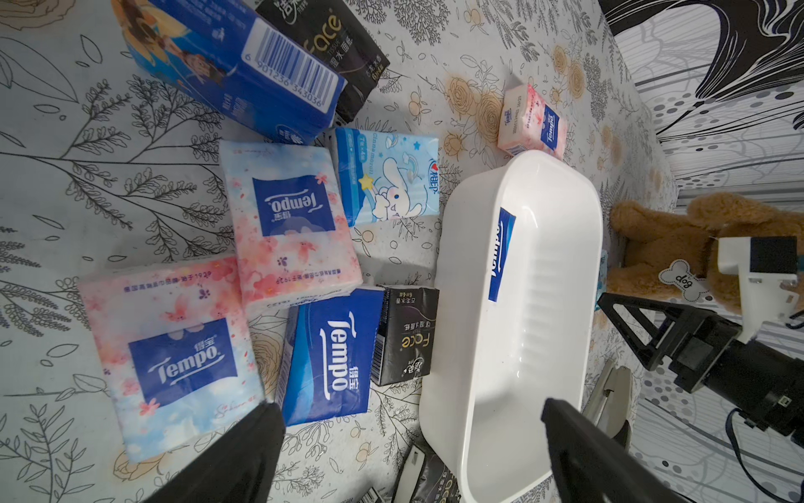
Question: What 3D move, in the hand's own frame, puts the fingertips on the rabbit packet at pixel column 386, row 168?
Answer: 1.2 cm left, 5.3 cm up and 11.1 cm forward

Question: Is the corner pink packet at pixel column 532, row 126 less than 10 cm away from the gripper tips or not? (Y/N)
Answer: N

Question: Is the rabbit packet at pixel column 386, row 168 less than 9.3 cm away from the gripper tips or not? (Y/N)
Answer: N

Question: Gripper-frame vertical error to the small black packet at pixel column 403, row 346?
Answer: 5.3 cm down

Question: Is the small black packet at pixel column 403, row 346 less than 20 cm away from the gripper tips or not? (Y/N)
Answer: Y

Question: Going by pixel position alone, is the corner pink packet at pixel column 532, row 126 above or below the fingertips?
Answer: above

